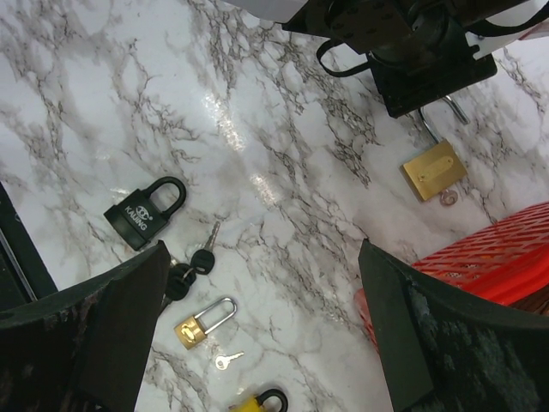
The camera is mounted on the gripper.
depth reading for the spot at <389, 324> - 11.1 cm.
the spot at <239, 206> camera distance - 40.2 cm.
further back: the spot at <163, 262> or the spot at <172, 221> - The spot at <172, 221>.
the spot at <516, 222> distance from viewpoint - 34.7 cm.
estimated depth of the spot at <262, 236> - 40.0 cm.
the spot at <235, 251> z distance from camera - 39.7 cm.
the spot at <516, 222> / the spot at <163, 262> distance - 36.1 cm.
